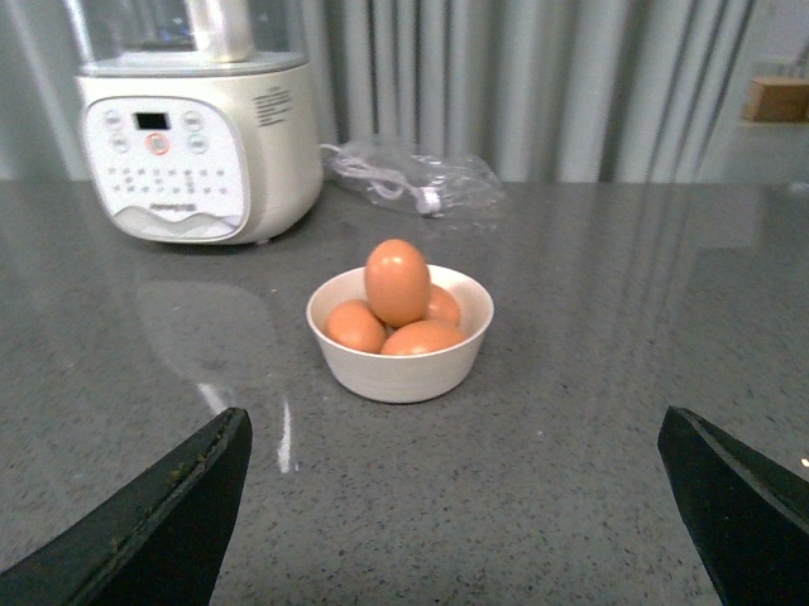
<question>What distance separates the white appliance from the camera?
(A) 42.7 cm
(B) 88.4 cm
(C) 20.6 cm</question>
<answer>A</answer>
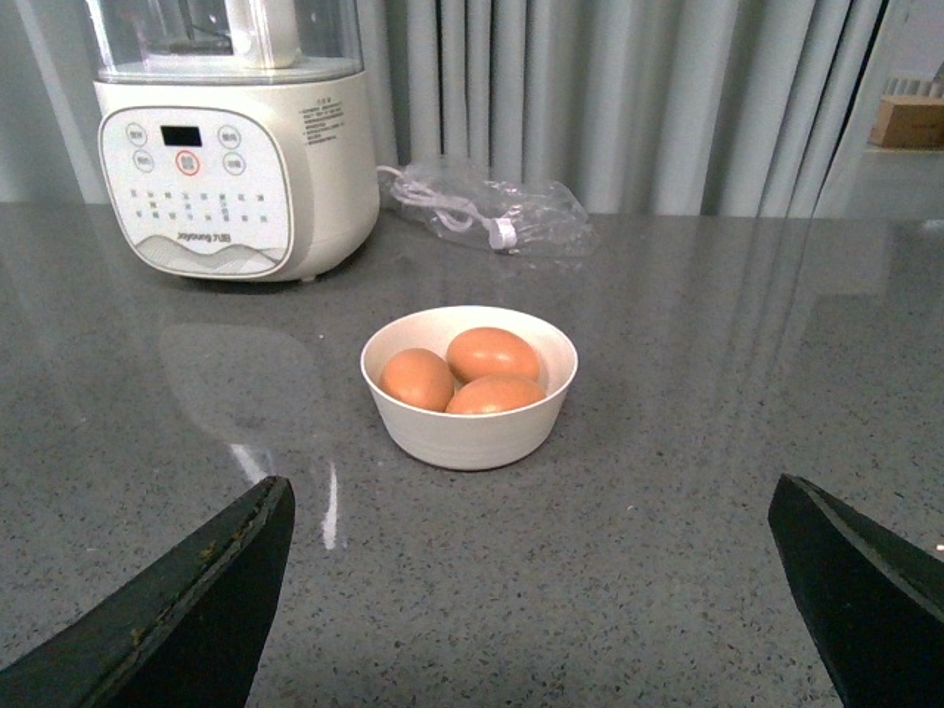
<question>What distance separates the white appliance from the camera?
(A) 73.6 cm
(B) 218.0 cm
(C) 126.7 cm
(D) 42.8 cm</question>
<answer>D</answer>
